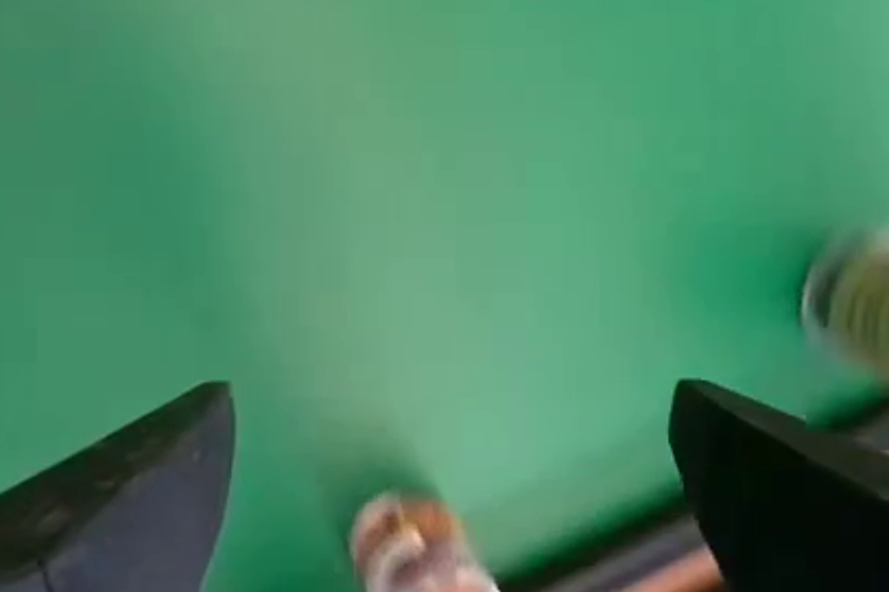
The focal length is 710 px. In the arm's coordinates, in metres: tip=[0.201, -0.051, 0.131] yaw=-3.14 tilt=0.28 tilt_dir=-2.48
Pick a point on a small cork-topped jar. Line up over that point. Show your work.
Small cork-topped jar: at (420, 575)
Going straight down, the gripper lands at: (321, 277)
Error right in the image ≈ 0.026 m
Error up in the image ≈ -0.094 m
Image right, in the arm's axes = (cos(yaw), sin(yaw)) = (cos(-3.14), sin(-3.14)) = (-1.000, -0.002)
Image up, in the arm's axes = (-sin(yaw), cos(yaw)) = (0.002, -1.000)
Move = error right × image right + error up × image up = 0.026 × (-1.000, -0.002) + (-0.094) × (0.002, -1.000) = (-0.026, 0.094) m
New position = tip + move = (0.201, -0.051) + (-0.026, 0.094) = (0.175, 0.043) m
Length of the move = √((-0.026)² + 0.094²) = 0.098 m
Already lined up (within 0.02 m)? 0.098 ≥ 0.02, so no
